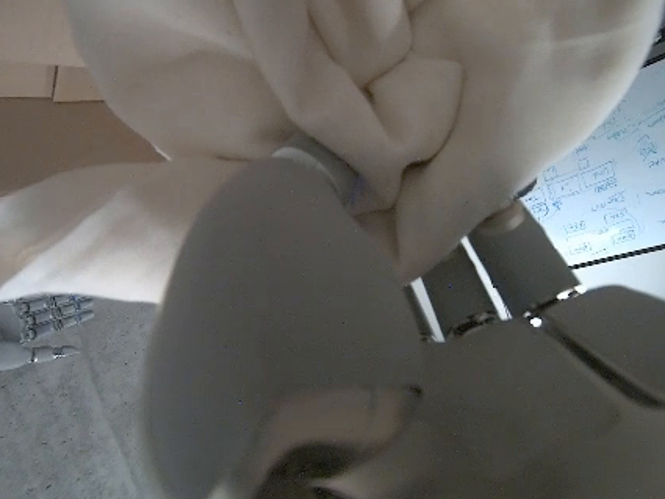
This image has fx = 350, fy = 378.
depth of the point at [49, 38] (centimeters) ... 19
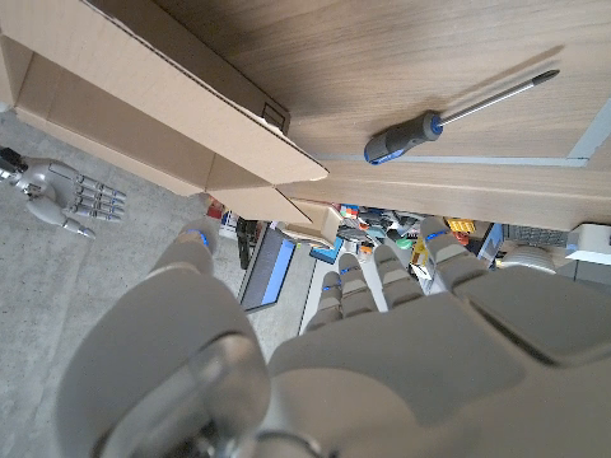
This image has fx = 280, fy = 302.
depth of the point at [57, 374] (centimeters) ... 96
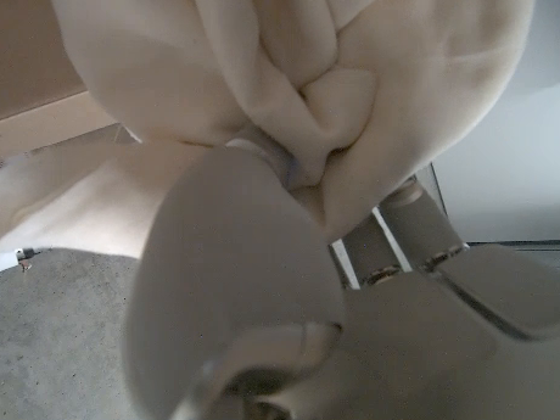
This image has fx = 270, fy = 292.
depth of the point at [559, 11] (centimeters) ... 149
